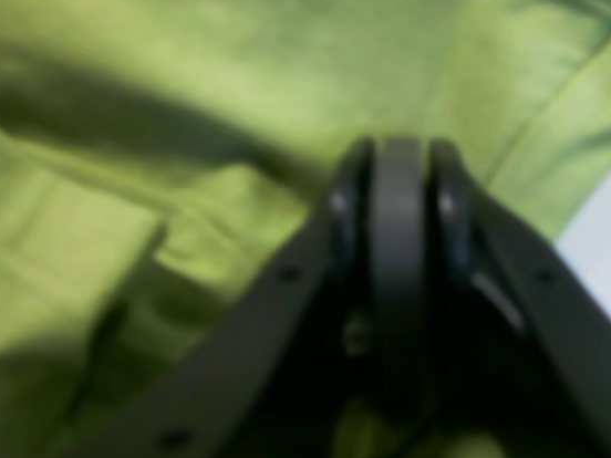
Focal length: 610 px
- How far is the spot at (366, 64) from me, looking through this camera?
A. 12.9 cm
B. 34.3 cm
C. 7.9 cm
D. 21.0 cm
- A
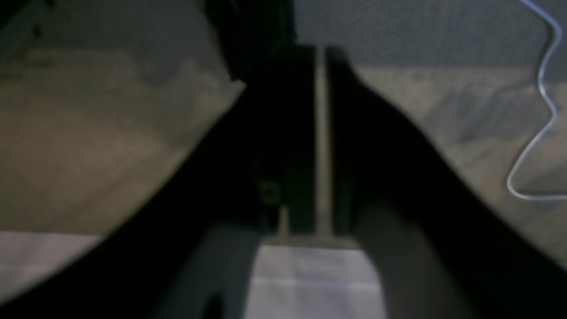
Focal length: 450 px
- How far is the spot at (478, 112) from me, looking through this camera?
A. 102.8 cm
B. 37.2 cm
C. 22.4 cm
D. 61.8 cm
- B
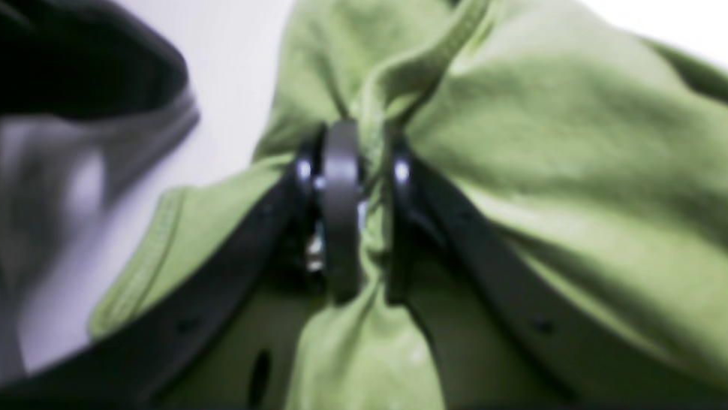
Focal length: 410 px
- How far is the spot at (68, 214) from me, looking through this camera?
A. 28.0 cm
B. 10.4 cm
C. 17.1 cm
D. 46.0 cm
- C
